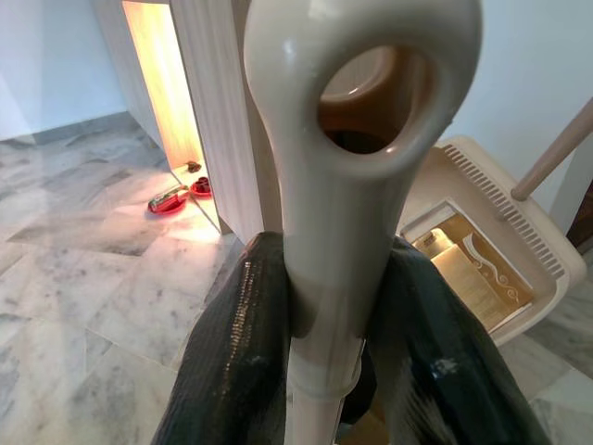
real distance the spot at pixel x=206, y=82 to the spot at pixel x=163, y=349: 70.3cm
farther from lens, the spot at pixel x=513, y=258 or the spot at pixel x=206, y=82: The spot at pixel x=206, y=82
the spot at pixel x=132, y=391 range from camera: 90.6cm
nearer the camera, the spot at pixel x=163, y=349 or the spot at pixel x=571, y=429: The spot at pixel x=571, y=429
estimated depth of the spot at pixel x=444, y=215: 55.1cm
camera range to the spot at pixel x=7, y=305: 117.8cm
real distance the spot at pixel x=7, y=305 to the spot at pixel x=513, y=258: 139.5cm
